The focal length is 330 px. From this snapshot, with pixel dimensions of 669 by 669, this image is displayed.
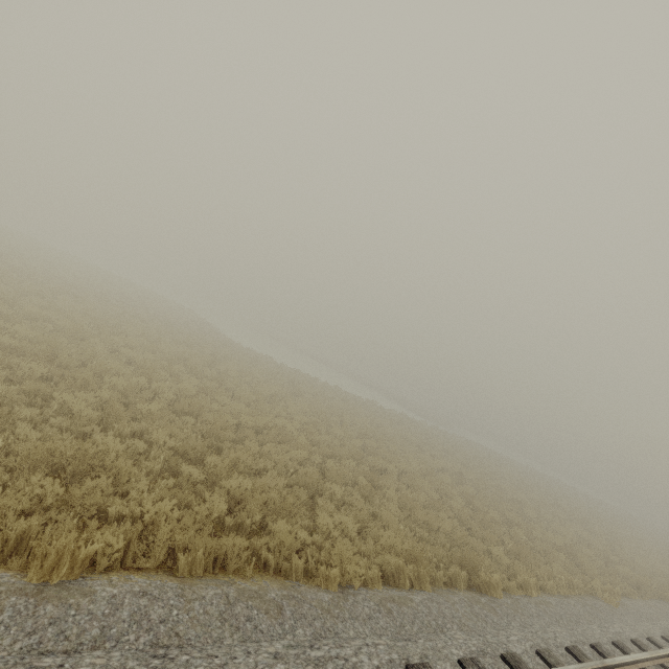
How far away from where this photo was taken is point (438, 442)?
26344 mm

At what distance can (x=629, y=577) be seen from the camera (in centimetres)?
1381

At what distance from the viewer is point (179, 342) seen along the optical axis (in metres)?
18.9

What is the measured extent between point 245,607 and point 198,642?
763 mm

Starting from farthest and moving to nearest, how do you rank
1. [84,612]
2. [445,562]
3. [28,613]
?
1. [445,562]
2. [84,612]
3. [28,613]

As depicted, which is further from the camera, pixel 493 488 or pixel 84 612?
pixel 493 488

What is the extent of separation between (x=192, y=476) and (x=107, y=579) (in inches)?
113

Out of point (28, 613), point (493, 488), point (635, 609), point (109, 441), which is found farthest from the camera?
point (493, 488)

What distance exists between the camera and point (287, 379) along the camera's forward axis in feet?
78.3

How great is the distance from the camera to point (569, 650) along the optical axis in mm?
6219

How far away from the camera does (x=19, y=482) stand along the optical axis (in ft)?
15.8

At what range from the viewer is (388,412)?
3234 cm

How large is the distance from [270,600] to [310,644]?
76cm

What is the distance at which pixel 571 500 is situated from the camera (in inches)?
1161

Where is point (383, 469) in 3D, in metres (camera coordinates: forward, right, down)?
(14.05, 2.04, 5.69)

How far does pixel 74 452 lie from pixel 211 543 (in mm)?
3140

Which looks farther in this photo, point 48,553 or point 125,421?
point 125,421

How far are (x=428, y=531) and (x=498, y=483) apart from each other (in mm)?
13550

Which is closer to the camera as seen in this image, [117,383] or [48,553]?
[48,553]

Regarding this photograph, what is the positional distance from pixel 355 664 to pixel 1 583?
12.8ft
